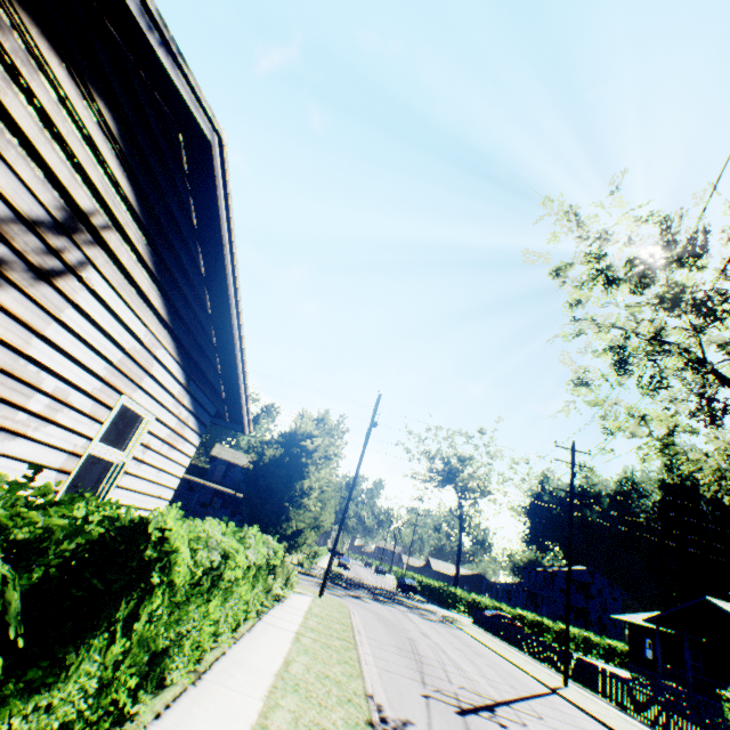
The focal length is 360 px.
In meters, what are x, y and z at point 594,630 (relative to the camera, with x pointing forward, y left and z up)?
(53.19, -33.49, -38.64)

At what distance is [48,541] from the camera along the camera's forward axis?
2.53 m

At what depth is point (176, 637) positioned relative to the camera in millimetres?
4875

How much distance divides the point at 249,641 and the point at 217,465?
1627 inches

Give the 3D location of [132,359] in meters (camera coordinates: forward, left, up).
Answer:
(5.19, 3.30, 0.07)

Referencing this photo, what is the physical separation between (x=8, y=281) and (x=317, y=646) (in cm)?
1108

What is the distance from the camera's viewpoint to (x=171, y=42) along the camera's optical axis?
3531 millimetres

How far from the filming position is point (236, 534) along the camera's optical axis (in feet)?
22.6

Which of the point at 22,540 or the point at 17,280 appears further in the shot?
the point at 17,280

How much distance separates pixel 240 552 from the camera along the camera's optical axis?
6.16 m

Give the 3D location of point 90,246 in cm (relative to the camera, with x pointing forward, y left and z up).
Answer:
(401, 302, 130)

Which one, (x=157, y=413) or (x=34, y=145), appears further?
(x=157, y=413)

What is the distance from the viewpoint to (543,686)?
52.1 ft

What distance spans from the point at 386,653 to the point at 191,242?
13.9 metres

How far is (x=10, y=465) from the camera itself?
3846 millimetres

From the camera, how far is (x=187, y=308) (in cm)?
612

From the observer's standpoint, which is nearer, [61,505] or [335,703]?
[61,505]

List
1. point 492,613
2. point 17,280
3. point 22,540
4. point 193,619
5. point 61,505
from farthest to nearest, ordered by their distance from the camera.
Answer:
point 492,613 → point 193,619 → point 17,280 → point 61,505 → point 22,540

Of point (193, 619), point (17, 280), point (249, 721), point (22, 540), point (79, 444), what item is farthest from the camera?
point (193, 619)

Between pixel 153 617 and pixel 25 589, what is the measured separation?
9.07 feet

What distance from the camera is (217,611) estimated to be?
6684mm

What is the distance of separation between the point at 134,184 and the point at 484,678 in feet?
59.0

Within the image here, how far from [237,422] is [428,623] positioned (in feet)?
74.1
